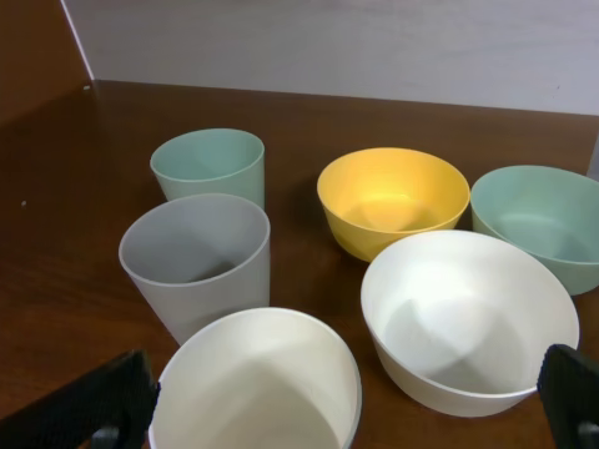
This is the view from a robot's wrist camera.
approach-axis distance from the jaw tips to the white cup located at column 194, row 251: 15.4 centimeters
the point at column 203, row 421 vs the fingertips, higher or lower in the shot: lower
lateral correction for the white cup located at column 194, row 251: left by 10.1 centimeters
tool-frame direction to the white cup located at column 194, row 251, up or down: down
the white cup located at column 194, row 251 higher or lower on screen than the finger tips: higher
